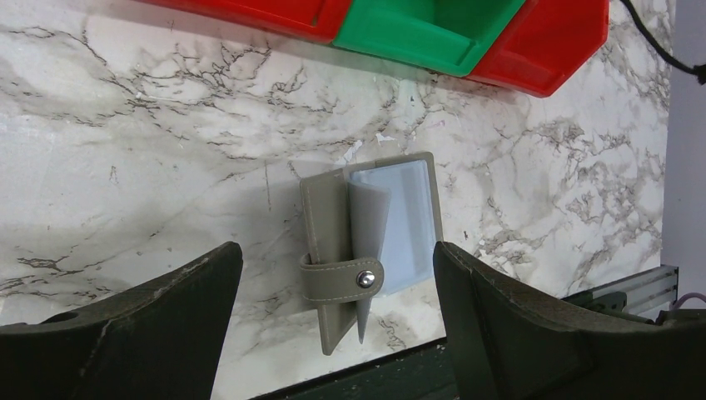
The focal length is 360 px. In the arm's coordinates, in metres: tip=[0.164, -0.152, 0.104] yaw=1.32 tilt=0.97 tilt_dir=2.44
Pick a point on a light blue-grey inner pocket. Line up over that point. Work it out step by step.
Light blue-grey inner pocket: pixel (408, 224)
Going straight down, the gripper lands at: (261, 229)
Gap right in the image ≈ 0.110 m
Gap up in the image ≈ -0.002 m
Image right, in the arm's axes = (cos(yaw), sin(yaw)) = (cos(1.32), sin(1.32)) = (0.248, 0.969)
Image up, in the arm's axes = (-sin(yaw), cos(yaw)) = (-0.969, 0.248)
Move = gap right · image right + gap up · image up = 0.110 · (0.248, 0.969) + (-0.002) · (-0.969, 0.248) = (0.029, 0.106) m
Target = tip + move = (0.164, -0.152) + (0.029, 0.106) = (0.193, -0.046) m
Length of the move = √(0.029² + 0.106²) = 0.110 m
Lined up to begin with (within 0.02 m)? 0.110 ≥ 0.02, so no
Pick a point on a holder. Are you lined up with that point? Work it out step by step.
Holder: pixel (333, 217)
Going straight down, the gripper lands at: (261, 229)
Gap right in the image ≈ 0.027 m
Gap up in the image ≈ 0.009 m
Image right, in the arm's axes = (cos(yaw), sin(yaw)) = (cos(1.32), sin(1.32)) = (0.248, 0.969)
Image up, in the arm's axes = (-sin(yaw), cos(yaw)) = (-0.969, 0.248)
Move = gap right · image right + gap up · image up = 0.027 · (0.248, 0.969) + 0.009 · (-0.969, 0.248) = (-0.002, 0.028) m
Target = tip + move = (0.164, -0.152) + (-0.002, 0.028) = (0.162, -0.124) m
Length of the move = √((-0.002)² + 0.028²) = 0.028 m
Lined up (within 0.02 m)? 0.028 ≥ 0.02, so no
